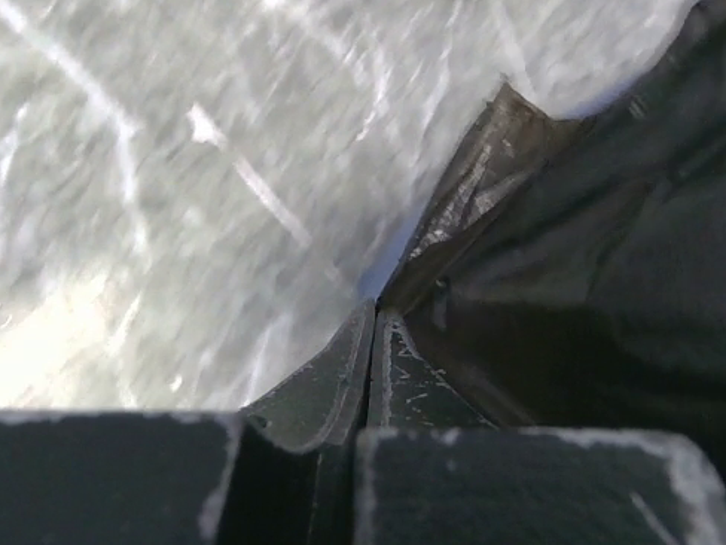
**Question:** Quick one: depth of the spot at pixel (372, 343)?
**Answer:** Close to 4.5 in.

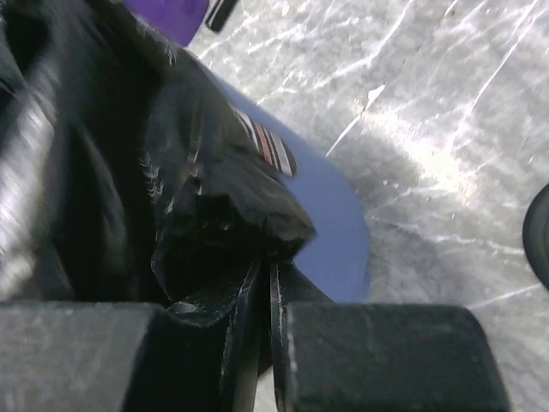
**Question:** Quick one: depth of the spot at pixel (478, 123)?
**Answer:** Close to 11.1 in.

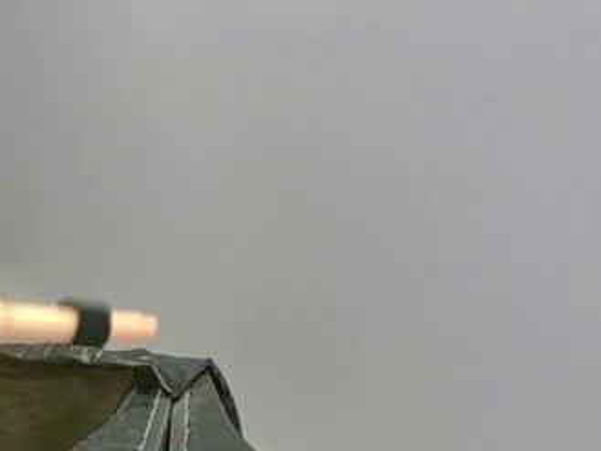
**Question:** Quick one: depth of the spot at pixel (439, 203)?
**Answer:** Close to 26.0 in.

